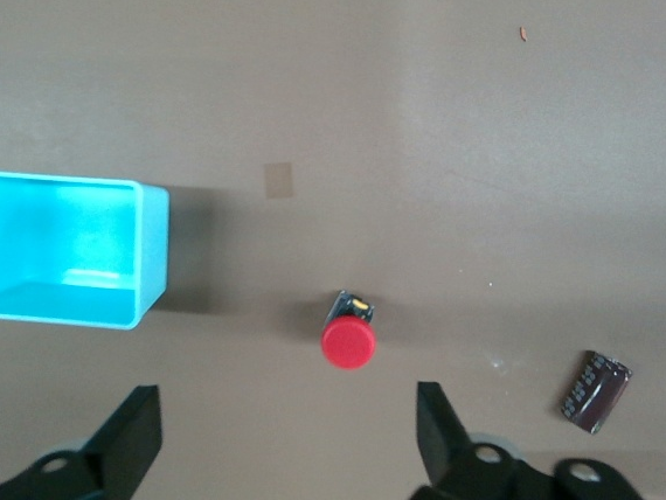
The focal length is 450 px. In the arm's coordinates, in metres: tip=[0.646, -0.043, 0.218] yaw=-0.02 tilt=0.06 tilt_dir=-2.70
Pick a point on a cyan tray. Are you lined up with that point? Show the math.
Cyan tray: at (60, 305)
Going straight down, the gripper lands at: (321, 266)
Gap right in the picture ≈ -0.208 m
Gap up in the picture ≈ -0.020 m
Picture right, in the arm's axes = (cos(yaw), sin(yaw)) = (cos(-0.02), sin(-0.02)) = (1.000, -0.020)
Picture up, in the arm's axes = (-sin(yaw), cos(yaw)) = (0.020, 1.000)
Move = gap right × picture right + gap up × picture up = -0.208 × (1.000, -0.020) + (-0.020) × (0.020, 1.000) = (-0.208, -0.016) m
Goal = tip + move = (0.646, -0.043) + (-0.208, -0.016) = (0.438, -0.059) m
Length of the move = √((-0.208)² + (-0.016)²) = 0.209 m
Lined up (within 0.02 m)? 0.209 ≥ 0.02, so no
